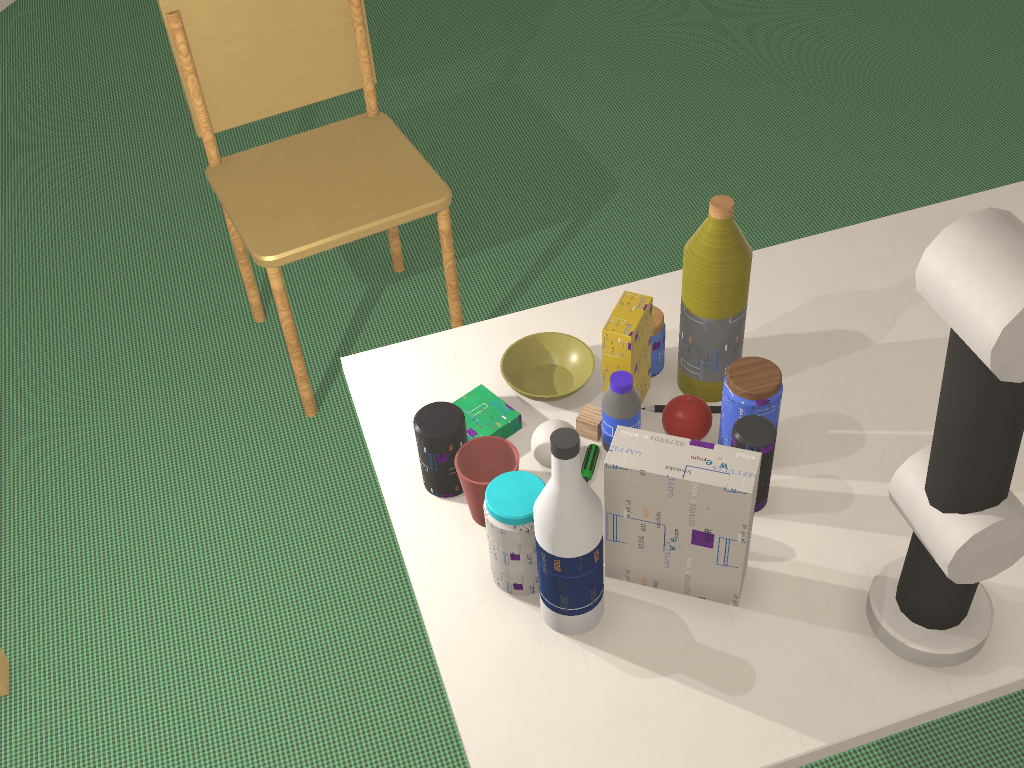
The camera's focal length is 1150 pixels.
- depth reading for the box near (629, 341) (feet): 4.9
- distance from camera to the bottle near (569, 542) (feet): 4.0
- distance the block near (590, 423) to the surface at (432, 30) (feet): 8.9
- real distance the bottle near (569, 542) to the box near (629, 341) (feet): 1.1
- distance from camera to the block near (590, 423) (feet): 5.1
